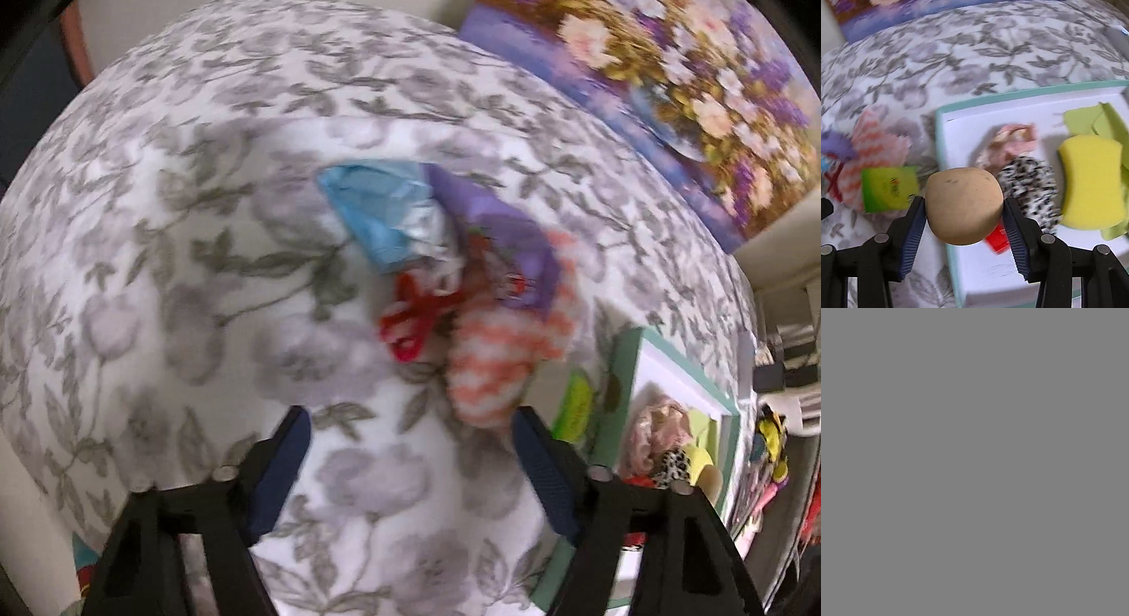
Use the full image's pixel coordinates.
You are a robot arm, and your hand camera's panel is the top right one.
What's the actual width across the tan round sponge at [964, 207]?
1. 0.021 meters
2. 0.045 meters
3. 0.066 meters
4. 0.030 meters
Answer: 2
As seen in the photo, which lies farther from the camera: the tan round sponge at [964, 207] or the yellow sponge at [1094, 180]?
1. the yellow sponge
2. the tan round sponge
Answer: 1
